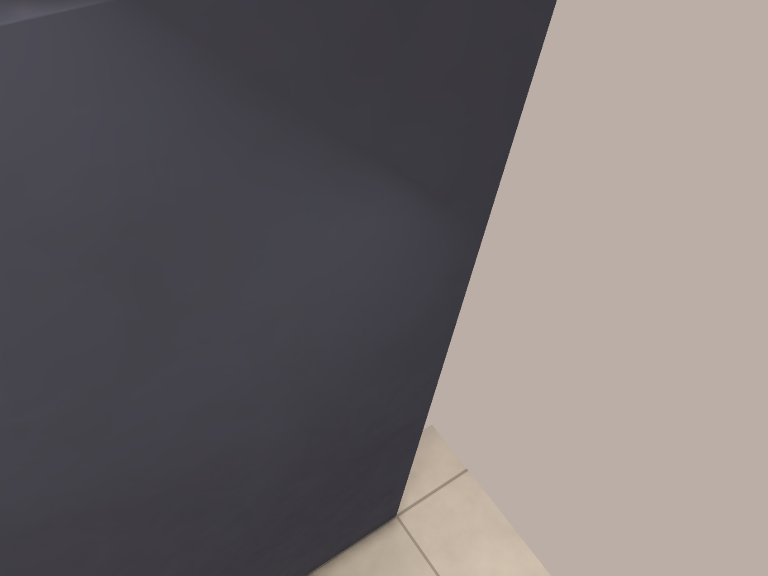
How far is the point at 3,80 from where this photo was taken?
55.7 centimetres

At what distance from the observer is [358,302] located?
1143 mm

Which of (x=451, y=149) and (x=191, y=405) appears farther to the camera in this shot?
(x=191, y=405)

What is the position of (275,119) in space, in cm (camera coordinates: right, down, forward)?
(-11.7, -18.1, 75.7)

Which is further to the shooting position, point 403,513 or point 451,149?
point 403,513

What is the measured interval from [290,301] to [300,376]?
0.224 m

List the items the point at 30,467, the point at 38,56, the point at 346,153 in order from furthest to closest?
the point at 30,467, the point at 346,153, the point at 38,56

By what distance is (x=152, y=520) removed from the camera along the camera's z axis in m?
1.255

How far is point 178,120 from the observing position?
683 mm

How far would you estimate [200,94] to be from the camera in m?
0.677

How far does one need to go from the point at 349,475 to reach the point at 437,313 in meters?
0.576

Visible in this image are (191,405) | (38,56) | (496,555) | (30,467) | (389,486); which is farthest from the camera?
(496,555)

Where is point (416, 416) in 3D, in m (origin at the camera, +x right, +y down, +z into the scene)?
(0.079, 0.311, 1.704)

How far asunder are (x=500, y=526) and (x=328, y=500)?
77.9cm

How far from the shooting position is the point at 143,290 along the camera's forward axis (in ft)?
2.697

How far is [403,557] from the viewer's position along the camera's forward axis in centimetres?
219.0

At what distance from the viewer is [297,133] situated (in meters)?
0.791

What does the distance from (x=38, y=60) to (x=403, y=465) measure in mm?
1552

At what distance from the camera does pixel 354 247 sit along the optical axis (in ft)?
3.355

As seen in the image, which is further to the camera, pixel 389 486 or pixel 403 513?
pixel 403 513

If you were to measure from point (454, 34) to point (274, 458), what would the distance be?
0.891 meters

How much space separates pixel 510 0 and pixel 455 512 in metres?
1.811

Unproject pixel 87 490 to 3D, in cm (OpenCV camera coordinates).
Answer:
(-44.5, 30.4, 105.6)
